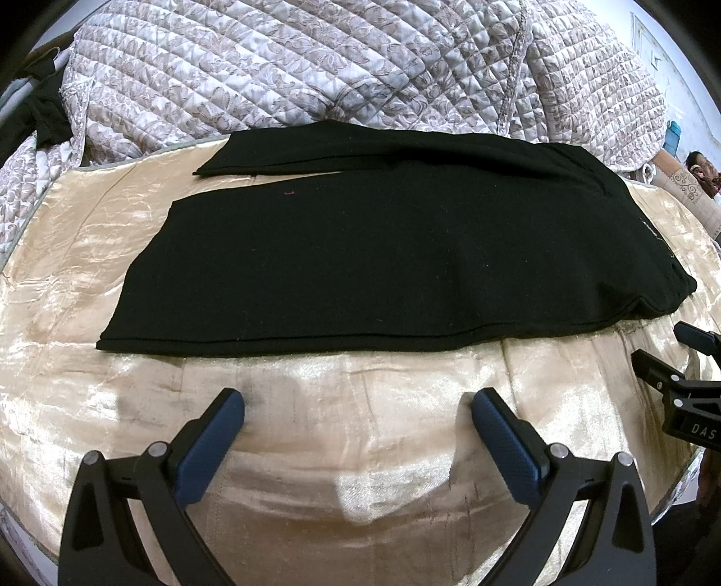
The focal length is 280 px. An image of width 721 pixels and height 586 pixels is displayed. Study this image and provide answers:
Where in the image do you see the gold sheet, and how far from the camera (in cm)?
(316, 451), 9.3 cm

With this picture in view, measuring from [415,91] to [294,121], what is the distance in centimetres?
19.0

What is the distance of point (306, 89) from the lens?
298 millimetres

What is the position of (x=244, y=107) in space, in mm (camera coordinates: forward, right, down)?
(303, -163, -297)

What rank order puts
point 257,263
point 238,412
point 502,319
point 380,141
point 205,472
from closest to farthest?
1. point 205,472
2. point 238,412
3. point 502,319
4. point 257,263
5. point 380,141

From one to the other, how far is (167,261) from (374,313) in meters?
0.138

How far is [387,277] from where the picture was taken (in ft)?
0.459

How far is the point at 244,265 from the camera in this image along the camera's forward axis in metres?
0.147

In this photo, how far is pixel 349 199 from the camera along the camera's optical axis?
18.7 centimetres

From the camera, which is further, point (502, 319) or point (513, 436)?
point (502, 319)

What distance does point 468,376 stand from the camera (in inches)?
4.39

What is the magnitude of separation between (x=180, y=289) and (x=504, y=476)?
17.7cm

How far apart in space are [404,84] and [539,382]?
41.6cm

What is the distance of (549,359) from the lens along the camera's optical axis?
0.374 feet

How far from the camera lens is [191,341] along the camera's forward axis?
117mm

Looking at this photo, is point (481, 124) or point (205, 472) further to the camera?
point (481, 124)

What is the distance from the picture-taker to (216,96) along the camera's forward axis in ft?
0.919

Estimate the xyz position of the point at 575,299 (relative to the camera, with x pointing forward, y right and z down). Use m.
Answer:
(0.132, 0.135, -0.006)
